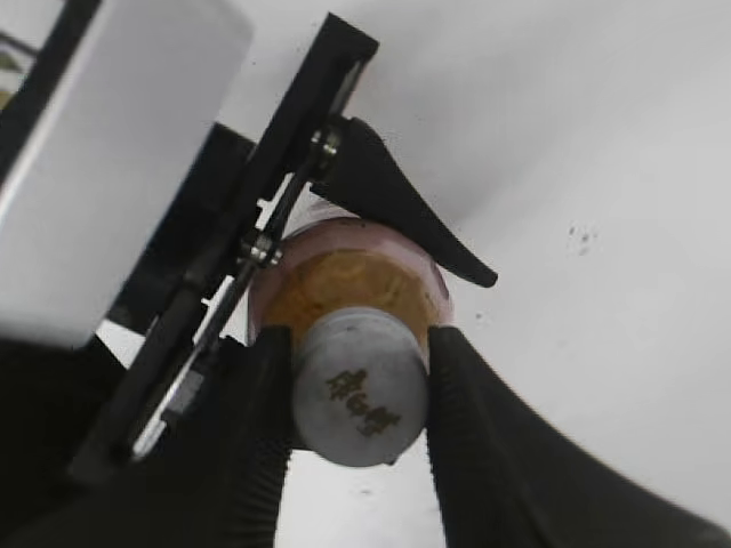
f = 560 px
Question: Distance, the surface at 38,170 to the surface at 319,435?
Answer: 0.069 meters.

Question: Distance, the surface at 444,206 to the surface at 316,502?
Answer: 0.198 meters.

Question: Distance, the surface at 57,74 to the surface at 79,508?
Answer: 0.058 meters.

Question: If I'm looking through this camera, how far away is the surface at 319,435?
Answer: 0.113 meters.

Question: How far off is the surface at 57,74 from whoever took this picture?
Answer: 0.080 meters.

Question: How far does the surface at 316,502 lie from the point of view of this shot?
Answer: 0.347 meters.

